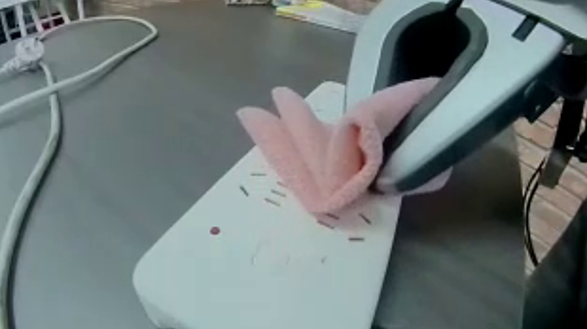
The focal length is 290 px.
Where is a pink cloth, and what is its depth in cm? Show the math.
Pixel: (319, 154)
Endpoints: (275, 172), (410, 81)
Size in pixels = sqrt((410 - 275)^2 + (172 - 81)^2) = 163 px
True size: about 7.5 cm
Depth = focal length * true size / size in pixels = 290 * 7.5 / 163 = 13.3 cm
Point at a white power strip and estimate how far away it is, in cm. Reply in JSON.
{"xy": [273, 273], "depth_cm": 10.2}
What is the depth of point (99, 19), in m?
0.49
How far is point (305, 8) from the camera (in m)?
0.63
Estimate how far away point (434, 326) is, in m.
0.12
